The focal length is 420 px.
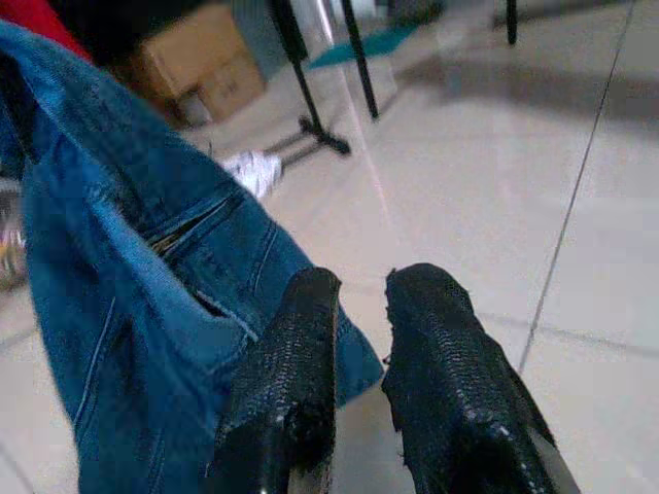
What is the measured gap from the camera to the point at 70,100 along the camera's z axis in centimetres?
19.4

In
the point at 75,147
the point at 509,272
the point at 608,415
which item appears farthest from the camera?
the point at 509,272

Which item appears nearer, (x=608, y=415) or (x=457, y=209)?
(x=608, y=415)

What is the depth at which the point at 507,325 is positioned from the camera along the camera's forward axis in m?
0.612

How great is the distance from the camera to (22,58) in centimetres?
18.5

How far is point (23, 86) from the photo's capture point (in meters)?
0.191

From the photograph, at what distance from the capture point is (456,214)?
83.8 centimetres

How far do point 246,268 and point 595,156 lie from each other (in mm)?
811

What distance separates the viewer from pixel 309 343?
6.6cm

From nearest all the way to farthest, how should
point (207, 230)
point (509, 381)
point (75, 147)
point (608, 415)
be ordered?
point (509, 381) < point (75, 147) < point (207, 230) < point (608, 415)

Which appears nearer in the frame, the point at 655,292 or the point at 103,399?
the point at 103,399

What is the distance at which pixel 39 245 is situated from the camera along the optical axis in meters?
0.205

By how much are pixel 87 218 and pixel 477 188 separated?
797 millimetres

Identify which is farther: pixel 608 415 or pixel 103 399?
pixel 608 415

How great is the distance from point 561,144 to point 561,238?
284mm

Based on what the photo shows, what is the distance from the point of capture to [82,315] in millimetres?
221

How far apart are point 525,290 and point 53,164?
642mm

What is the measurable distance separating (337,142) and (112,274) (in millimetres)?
1034

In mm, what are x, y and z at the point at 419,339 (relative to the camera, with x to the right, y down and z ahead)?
(15, 17, 70)

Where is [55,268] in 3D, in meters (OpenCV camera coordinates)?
(-0.139, 0.014, 0.210)

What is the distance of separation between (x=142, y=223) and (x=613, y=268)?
67.2 centimetres

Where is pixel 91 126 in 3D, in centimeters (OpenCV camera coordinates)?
(-11.7, -5.6, 20.4)

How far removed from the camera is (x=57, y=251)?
210 mm
